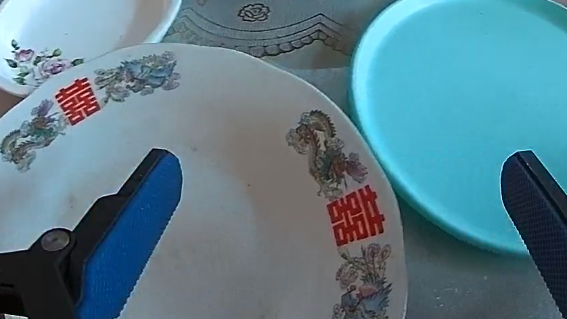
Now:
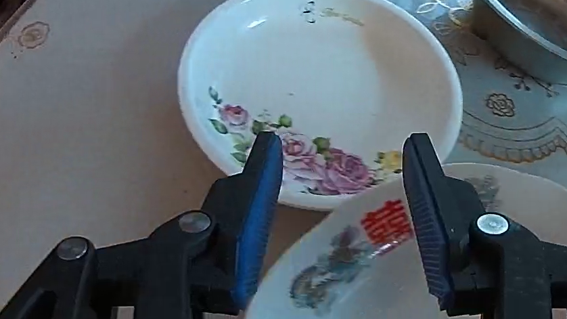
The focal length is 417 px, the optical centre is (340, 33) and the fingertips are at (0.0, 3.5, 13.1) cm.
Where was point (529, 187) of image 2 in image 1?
[207, 57]
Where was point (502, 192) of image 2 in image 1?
[179, 65]
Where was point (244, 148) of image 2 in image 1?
[24, 75]
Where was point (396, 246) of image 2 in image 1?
[85, 117]
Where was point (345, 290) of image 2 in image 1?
[43, 152]
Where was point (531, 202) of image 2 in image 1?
[205, 68]
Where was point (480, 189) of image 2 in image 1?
[158, 64]
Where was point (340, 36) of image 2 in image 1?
out of view
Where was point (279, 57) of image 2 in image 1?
[64, 11]
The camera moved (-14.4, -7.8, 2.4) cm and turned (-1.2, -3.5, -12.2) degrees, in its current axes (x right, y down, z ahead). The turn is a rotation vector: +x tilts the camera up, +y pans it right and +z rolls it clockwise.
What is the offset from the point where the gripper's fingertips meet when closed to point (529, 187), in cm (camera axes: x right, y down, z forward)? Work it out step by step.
Match in image 1: (207, 57)
Lens distortion: too large to triangulate
Estimated depth ≈ 17.4 cm
Right of the camera ≈ 9.0 cm
Down from the camera ≈ 7.4 cm
From the fingertips = (right, down, depth) - fingertips = (9.0, 7.4, 17.4) - (0.0, 3.5, 13.1) = (9.0, 3.9, 4.3) cm
Between the fingers? no
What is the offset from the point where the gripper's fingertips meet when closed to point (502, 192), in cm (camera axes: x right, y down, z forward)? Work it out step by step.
Match in image 1: (179, 65)
Lens distortion: too large to triangulate
Estimated depth ≈ 17.4 cm
Right of the camera ≈ 7.6 cm
Down from the camera ≈ 7.4 cm
From the fingertips = (right, down, depth) - fingertips = (7.6, 7.4, 17.4) - (0.0, 3.5, 13.1) = (7.6, 3.9, 4.3) cm
Between the fingers? no
